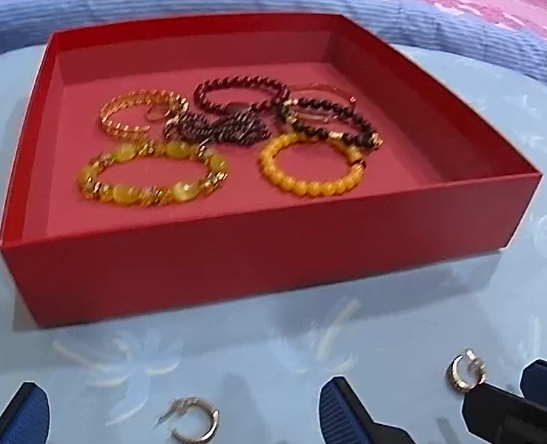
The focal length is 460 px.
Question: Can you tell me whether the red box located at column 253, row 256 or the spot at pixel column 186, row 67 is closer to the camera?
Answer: The red box located at column 253, row 256.

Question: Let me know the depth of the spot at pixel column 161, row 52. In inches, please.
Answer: About 13.2 inches.

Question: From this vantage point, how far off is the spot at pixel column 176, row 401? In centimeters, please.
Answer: About 15.2 centimeters.

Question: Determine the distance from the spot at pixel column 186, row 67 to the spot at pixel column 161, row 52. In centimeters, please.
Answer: About 2.4 centimeters.

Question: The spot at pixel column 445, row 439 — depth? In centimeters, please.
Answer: About 15.2 centimeters.

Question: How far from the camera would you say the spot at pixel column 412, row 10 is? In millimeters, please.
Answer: About 486 millimeters.

